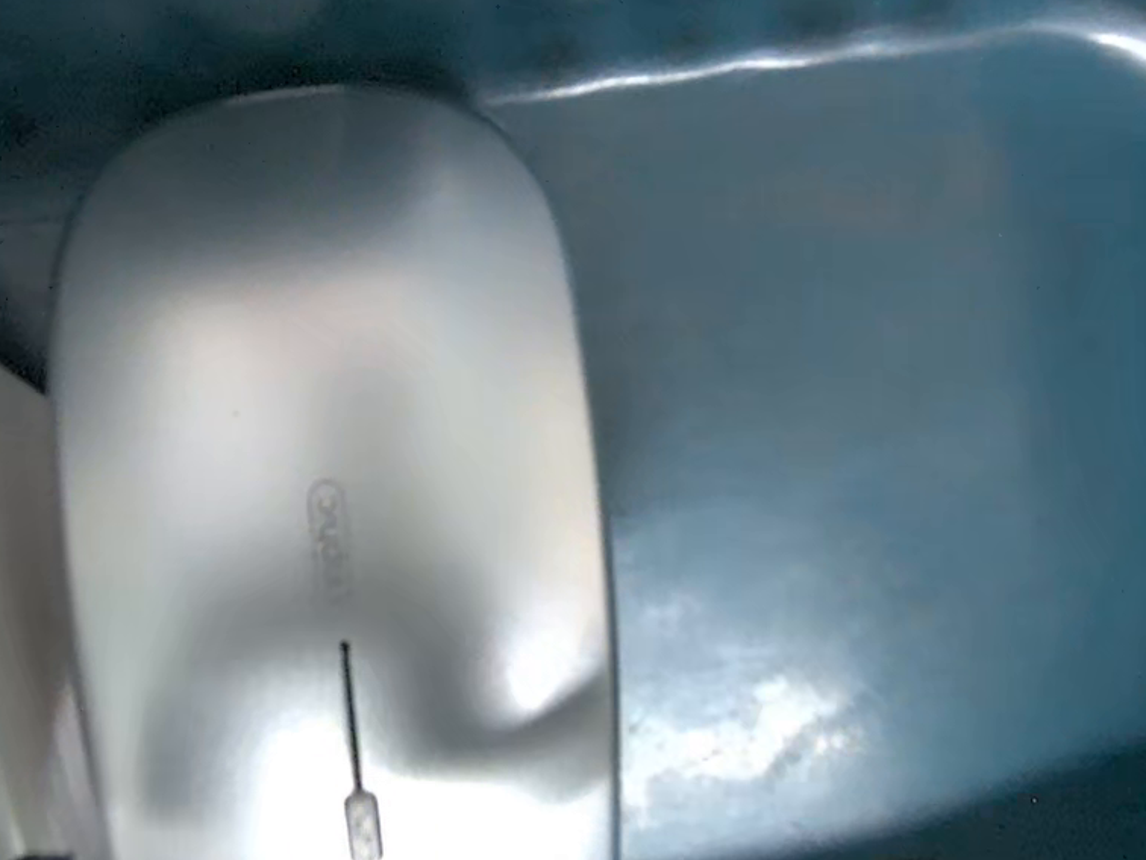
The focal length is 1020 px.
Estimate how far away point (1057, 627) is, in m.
0.137
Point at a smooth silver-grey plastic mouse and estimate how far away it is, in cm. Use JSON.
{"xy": [314, 360], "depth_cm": 9.7}
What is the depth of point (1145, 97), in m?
0.127
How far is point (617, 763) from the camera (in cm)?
10.7
